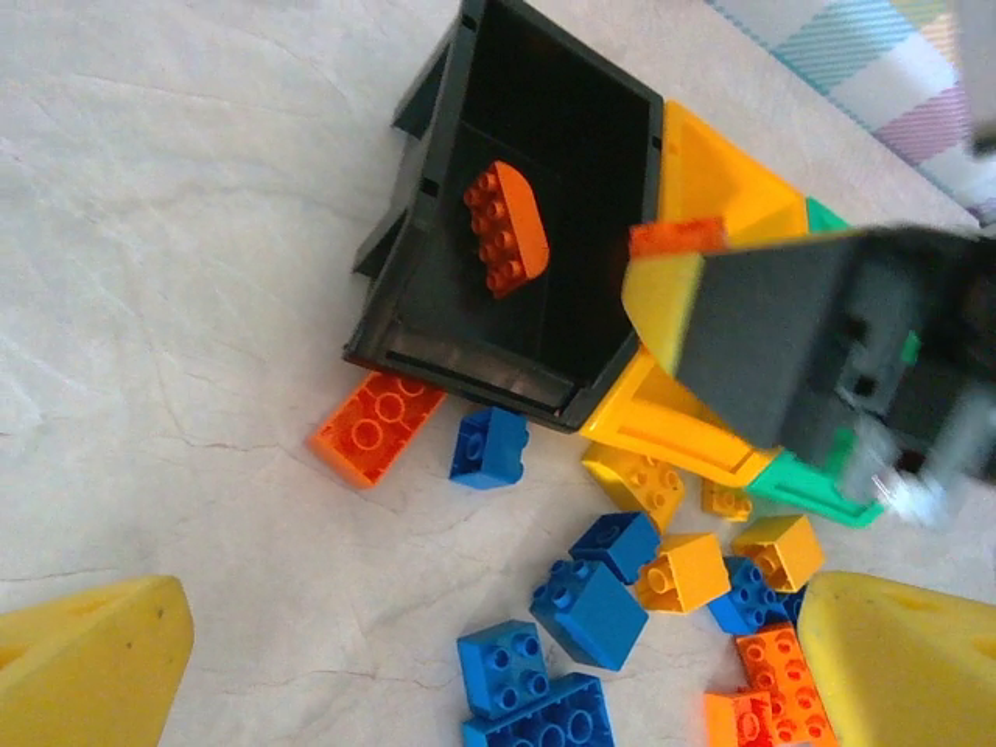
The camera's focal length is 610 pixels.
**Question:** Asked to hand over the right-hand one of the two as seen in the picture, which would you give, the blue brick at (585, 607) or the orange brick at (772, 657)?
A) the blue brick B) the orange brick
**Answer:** B

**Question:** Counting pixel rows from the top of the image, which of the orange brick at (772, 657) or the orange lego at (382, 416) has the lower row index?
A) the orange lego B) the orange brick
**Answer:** A

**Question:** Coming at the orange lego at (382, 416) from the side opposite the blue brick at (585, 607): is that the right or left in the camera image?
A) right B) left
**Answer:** B

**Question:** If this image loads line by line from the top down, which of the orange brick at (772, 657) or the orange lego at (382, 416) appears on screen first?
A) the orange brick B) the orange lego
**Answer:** B

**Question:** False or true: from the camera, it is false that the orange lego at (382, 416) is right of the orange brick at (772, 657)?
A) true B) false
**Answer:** A

